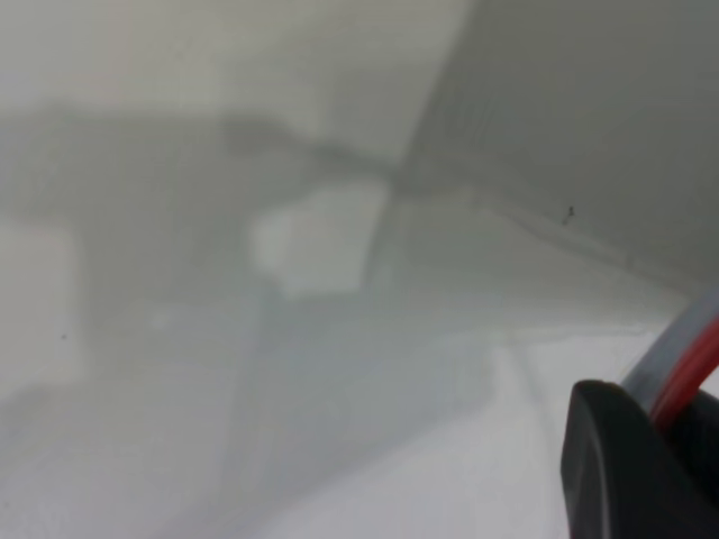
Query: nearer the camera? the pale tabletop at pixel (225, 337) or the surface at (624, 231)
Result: the pale tabletop at pixel (225, 337)
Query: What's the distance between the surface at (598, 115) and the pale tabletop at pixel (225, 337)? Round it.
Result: 15 cm
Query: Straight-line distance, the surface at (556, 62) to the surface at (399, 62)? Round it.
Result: 6 cm
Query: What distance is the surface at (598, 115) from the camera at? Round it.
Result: 24 cm
